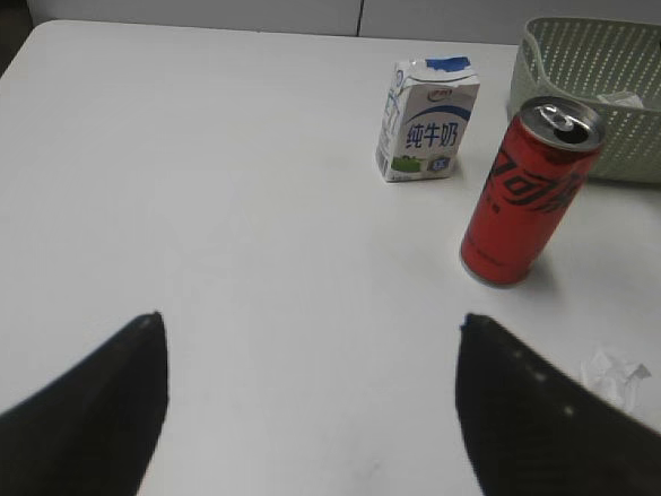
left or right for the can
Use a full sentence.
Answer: To line up with the can, the gripper must shift right.
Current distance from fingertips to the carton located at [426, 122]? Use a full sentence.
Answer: Right now, the carton is 36.5 cm from the gripper tips.
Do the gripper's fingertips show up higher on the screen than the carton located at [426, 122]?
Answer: No.
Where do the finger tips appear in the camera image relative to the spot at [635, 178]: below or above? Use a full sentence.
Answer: The finger tips appear below the spot at [635, 178] in the camera image.
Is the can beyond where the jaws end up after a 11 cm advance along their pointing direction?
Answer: yes
